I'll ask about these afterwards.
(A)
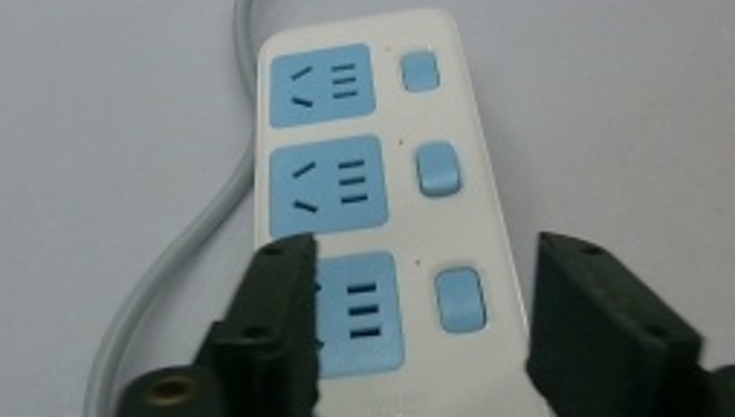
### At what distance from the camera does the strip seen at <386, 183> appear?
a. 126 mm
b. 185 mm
b.

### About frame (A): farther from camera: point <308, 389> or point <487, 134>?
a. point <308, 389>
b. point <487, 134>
b.

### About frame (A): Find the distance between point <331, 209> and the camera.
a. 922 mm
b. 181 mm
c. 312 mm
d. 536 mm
b.

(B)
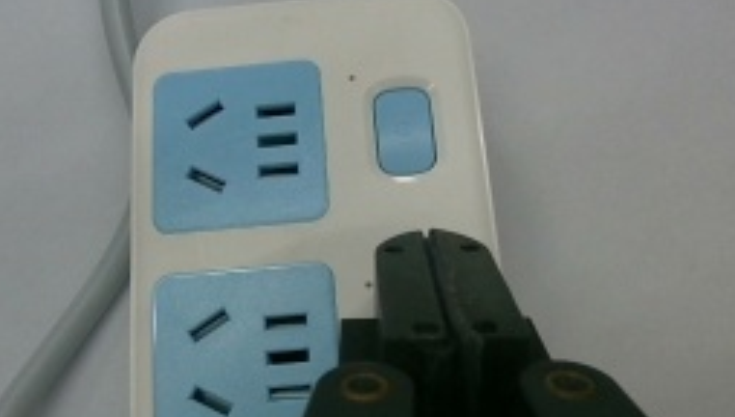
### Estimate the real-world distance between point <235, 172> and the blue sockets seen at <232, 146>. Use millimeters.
6 mm

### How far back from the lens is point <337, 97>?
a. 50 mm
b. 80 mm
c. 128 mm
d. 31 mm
c.

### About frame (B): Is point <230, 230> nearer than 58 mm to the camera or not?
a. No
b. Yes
a.

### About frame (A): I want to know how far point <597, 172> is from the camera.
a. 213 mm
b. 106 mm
a.

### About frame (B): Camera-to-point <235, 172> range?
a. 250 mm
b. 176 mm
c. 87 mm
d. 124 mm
d.

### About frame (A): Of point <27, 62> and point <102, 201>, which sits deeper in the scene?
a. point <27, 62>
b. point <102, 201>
a.

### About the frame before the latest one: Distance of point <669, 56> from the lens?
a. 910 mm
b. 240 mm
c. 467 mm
b.

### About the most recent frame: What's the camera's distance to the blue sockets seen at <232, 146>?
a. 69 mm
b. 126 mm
b.

